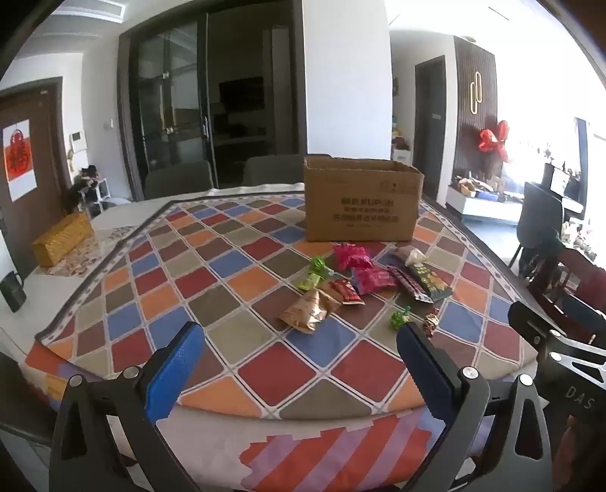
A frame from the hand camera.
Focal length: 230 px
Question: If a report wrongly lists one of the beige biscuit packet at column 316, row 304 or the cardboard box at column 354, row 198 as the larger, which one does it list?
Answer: the beige biscuit packet

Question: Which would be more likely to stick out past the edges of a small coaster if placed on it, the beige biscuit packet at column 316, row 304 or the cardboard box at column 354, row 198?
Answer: the cardboard box

